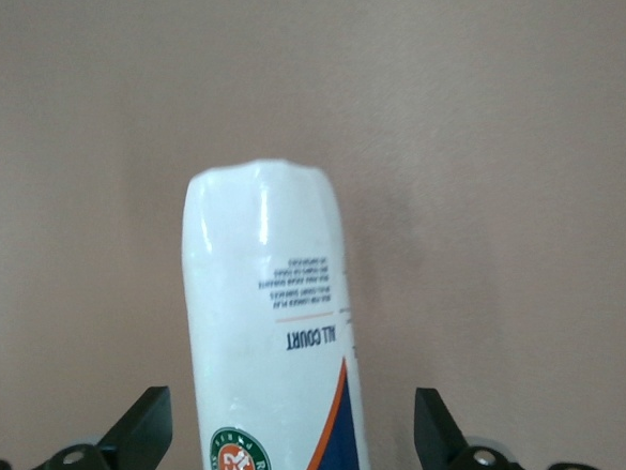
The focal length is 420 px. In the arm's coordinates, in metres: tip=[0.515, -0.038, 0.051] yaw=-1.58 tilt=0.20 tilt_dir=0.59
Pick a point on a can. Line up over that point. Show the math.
Can: at (268, 316)
Spot straight below the gripper: (293, 412)
Error right in the picture: about -0.007 m
Error up in the picture: about 0.039 m
Picture right, in the arm's axes = (cos(yaw), sin(yaw)) = (cos(-1.58), sin(-1.58)) = (-0.009, -1.000)
Picture up, in the arm's axes = (-sin(yaw), cos(yaw)) = (1.000, -0.009)
Move = error right * picture right + error up * picture up = -0.007 * (-0.009, -1.000) + 0.039 * (1.000, -0.009) = (0.039, 0.007) m
New position = tip + move = (0.515, -0.038) + (0.039, 0.007) = (0.554, -0.031) m
Length of the move = sqrt(0.039^2 + 0.007^2) = 0.040 m
Lined up to begin with (within 0.02 m)? 0.040 >= 0.02, so no
